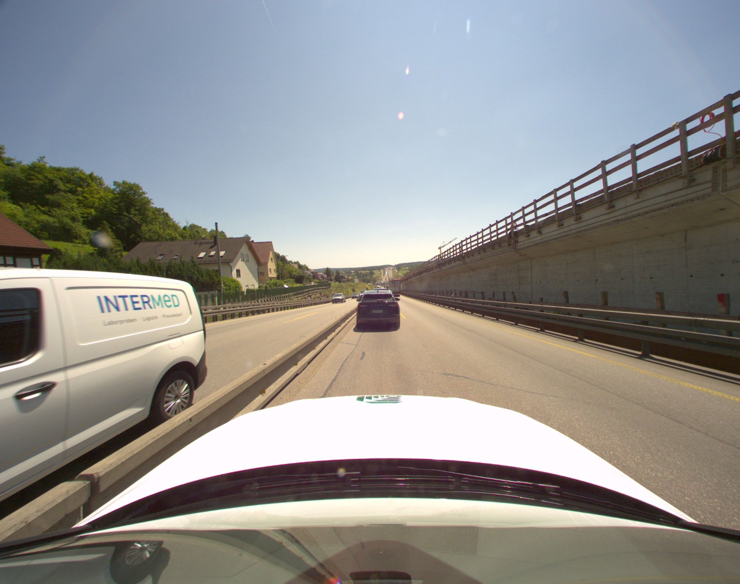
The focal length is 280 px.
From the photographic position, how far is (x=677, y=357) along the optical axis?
6.19 meters

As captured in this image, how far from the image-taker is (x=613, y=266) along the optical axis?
1124cm

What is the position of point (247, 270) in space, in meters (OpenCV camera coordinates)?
(-22.68, -3.49, 48.99)

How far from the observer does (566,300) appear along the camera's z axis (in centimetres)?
1207

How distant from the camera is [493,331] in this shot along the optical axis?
396 inches

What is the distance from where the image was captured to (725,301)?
6.56 metres

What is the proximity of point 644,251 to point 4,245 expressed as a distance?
42.3m

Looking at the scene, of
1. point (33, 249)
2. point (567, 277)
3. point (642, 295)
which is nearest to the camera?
point (642, 295)

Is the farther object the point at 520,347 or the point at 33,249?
the point at 33,249

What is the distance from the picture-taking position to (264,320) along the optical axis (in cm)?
1614

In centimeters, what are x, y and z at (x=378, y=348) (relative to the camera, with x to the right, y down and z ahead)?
(9, 153, 741)

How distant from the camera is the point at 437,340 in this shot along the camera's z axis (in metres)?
8.45

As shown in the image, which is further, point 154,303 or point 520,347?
point 520,347

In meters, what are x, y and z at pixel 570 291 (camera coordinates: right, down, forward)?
(9.75, 0.04, 13.83)

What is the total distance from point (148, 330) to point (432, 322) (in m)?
11.4

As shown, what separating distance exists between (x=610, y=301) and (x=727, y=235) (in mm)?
4379

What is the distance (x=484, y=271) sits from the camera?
24638 mm

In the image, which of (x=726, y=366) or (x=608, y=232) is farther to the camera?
(x=608, y=232)

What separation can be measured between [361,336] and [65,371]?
760 cm

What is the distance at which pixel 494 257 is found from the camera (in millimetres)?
20216

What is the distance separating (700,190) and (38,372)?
41.3 ft

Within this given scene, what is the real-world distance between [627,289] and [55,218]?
74.8 meters

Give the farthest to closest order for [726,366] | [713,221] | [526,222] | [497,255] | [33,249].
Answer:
[33,249] > [497,255] > [526,222] > [713,221] > [726,366]
